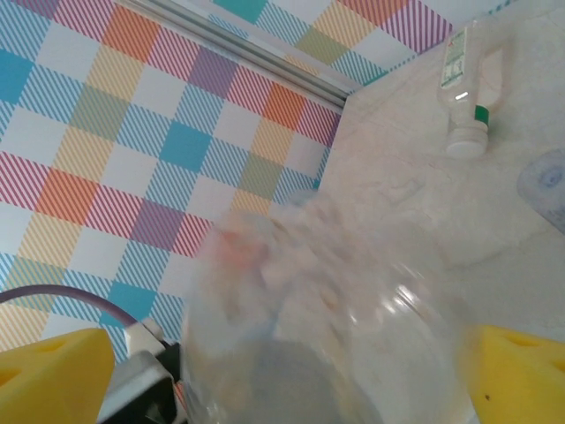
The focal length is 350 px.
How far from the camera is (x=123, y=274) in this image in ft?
2.251

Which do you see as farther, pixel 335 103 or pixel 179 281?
pixel 335 103

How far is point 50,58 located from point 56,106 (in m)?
0.088

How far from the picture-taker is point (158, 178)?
70.9 cm

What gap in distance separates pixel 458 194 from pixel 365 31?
35.4cm

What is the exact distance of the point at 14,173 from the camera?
2.033 feet

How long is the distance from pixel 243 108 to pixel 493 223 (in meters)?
0.570

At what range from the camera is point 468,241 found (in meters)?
0.369

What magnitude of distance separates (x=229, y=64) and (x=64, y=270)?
53.9 centimetres

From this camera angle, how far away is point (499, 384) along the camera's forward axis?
0.254 feet

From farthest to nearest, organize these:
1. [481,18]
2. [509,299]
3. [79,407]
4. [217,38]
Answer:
[217,38], [481,18], [509,299], [79,407]

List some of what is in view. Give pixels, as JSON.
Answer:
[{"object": "green-ring bottle", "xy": [467, 79]}, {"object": "see-through bottle", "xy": [327, 309]}]

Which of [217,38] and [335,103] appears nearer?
[217,38]

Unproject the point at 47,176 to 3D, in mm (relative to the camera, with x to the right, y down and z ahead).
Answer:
(-429, -69, 639)

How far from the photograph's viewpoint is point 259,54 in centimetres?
75.8

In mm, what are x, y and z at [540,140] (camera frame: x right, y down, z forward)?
(254, -71, 333)

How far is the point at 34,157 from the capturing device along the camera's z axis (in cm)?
63.1

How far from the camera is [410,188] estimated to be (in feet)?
1.595
